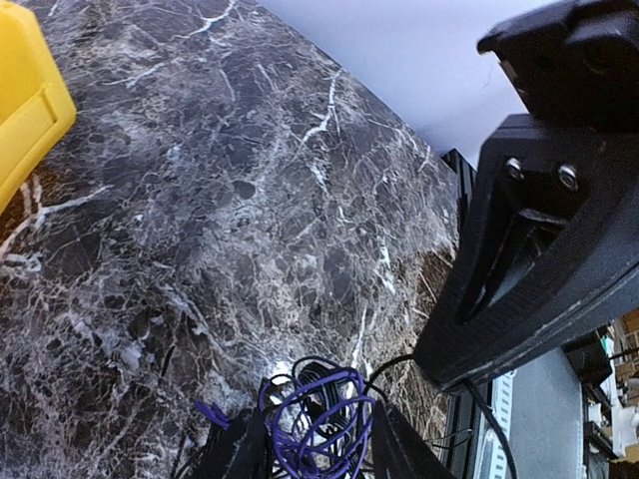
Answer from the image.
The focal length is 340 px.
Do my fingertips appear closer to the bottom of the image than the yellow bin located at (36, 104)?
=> Yes.
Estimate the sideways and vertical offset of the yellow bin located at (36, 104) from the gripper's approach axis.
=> It's 13.8 cm to the left and 9.9 cm up in the gripper's frame.
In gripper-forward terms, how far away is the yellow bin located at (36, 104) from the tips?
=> 7.4 cm in the pointing direction.
